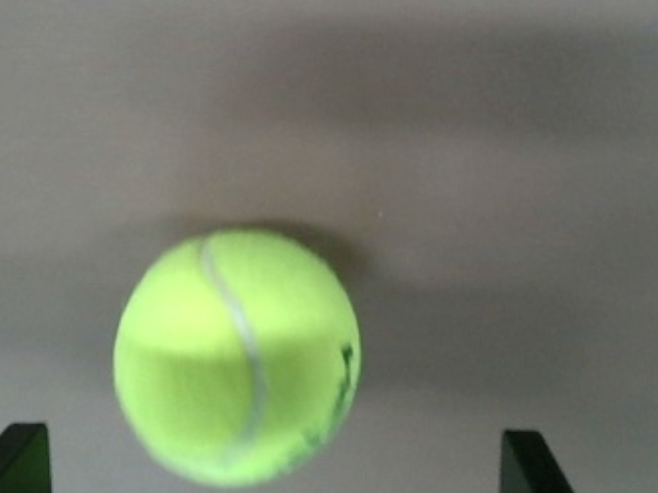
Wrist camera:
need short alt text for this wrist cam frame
Tennis ball on a plain grey surface

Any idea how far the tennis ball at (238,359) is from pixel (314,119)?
61 mm

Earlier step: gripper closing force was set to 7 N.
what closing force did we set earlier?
7 N

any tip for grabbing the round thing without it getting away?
Center it between the fingers, squeeze gently

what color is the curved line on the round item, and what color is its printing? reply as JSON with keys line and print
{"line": "white", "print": "dark green"}

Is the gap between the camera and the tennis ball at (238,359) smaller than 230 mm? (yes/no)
yes

